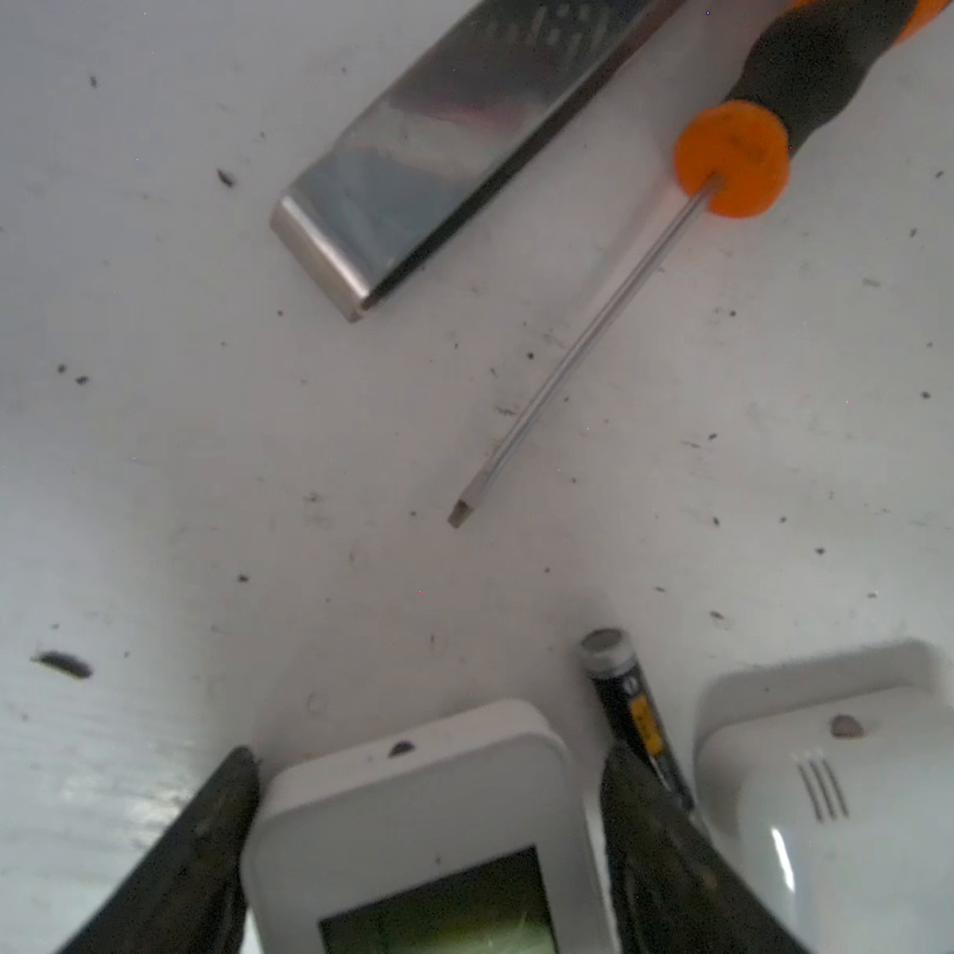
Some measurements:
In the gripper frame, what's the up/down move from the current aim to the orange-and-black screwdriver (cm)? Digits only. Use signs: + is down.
-10.6
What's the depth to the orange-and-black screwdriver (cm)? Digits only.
8.7
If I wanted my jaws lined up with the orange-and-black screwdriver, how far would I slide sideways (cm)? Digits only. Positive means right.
6.6
